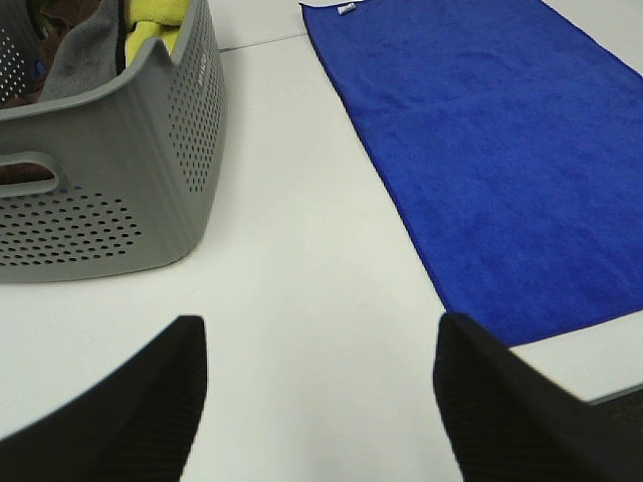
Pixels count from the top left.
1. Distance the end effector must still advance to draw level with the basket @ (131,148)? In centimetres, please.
Something like 24.0 centimetres.
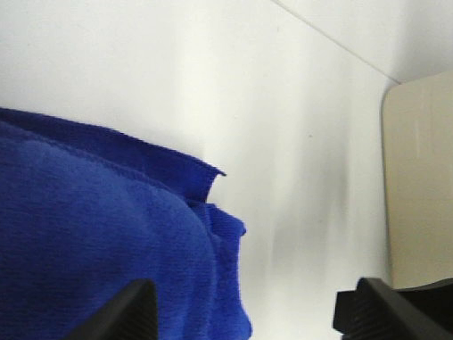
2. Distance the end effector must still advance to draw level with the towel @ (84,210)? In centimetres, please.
Something like 3.5 centimetres.
